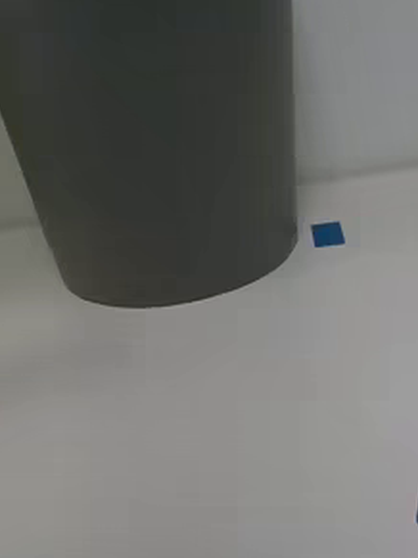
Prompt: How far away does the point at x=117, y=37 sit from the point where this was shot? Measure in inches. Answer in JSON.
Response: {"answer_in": 14.3}

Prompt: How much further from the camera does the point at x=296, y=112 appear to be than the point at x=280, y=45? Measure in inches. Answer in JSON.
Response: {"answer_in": 6.2}

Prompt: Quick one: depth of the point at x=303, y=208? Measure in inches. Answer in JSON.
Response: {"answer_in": 21.6}

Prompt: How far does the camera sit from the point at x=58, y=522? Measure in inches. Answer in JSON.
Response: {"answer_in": 11.2}

